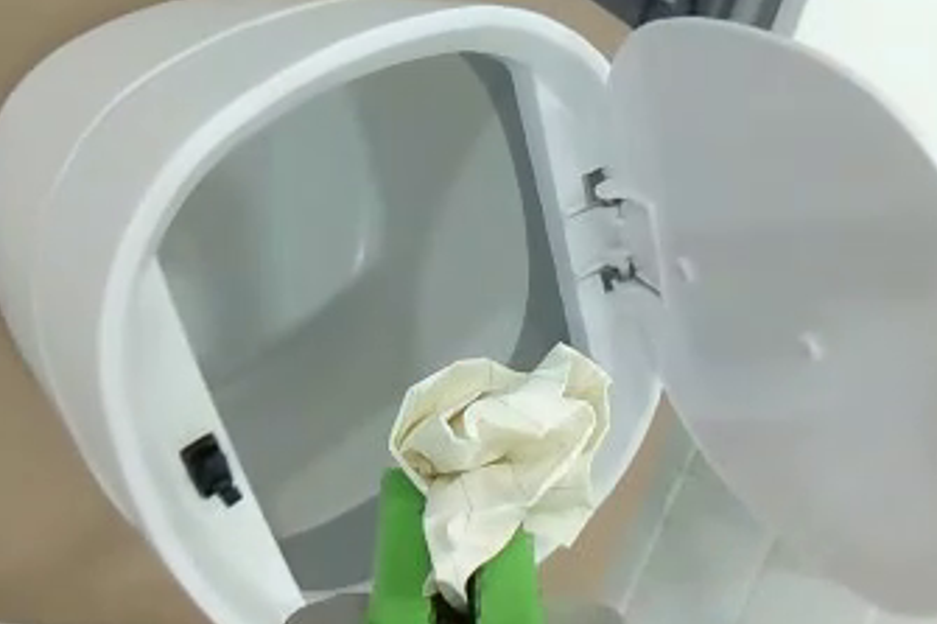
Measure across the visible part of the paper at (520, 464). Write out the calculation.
Actual span ≈ 2.4 cm
Endpoints: (426, 495), (602, 438)
Apparent span = √((602 − 426)² + (495 − 438)²) = 185 px
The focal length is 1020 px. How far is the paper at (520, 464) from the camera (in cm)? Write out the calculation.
Distance from the camera = focal length × actual span ÷ apparent span = 1020 × 2.4 ÷ 185 = 13.2 cm
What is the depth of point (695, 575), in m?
1.527
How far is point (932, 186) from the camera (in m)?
0.132
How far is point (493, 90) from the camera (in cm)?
25.0
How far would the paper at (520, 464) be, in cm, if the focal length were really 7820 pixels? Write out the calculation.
Distance from the camera = focal length × actual span ÷ apparent span = 7820 × 2.4 ÷ 185 = 101.4 cm
